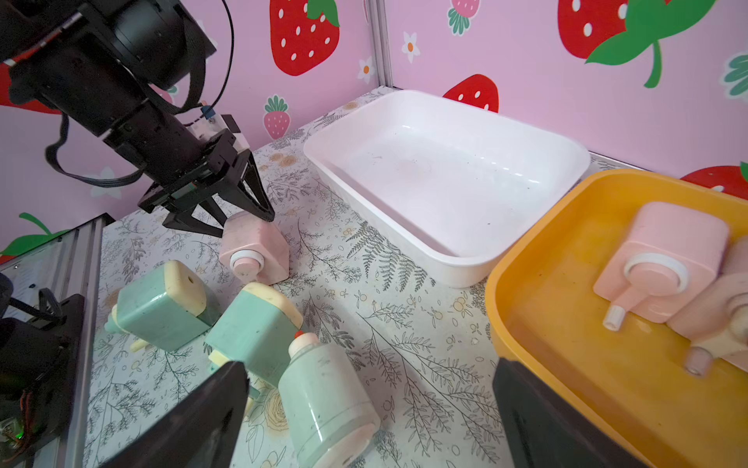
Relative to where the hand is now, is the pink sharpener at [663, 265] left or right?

right

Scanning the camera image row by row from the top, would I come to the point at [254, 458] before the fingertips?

nope

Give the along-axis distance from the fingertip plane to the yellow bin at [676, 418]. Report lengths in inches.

2.3 inches

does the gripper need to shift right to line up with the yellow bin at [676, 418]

yep

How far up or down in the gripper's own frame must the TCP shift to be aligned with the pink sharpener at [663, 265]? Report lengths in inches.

down: 1.0 inches

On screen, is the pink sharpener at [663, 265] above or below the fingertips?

above

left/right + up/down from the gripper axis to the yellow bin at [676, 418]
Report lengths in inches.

right: 9.2 inches, then down: 4.8 inches

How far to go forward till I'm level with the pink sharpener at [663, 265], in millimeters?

108 millimeters

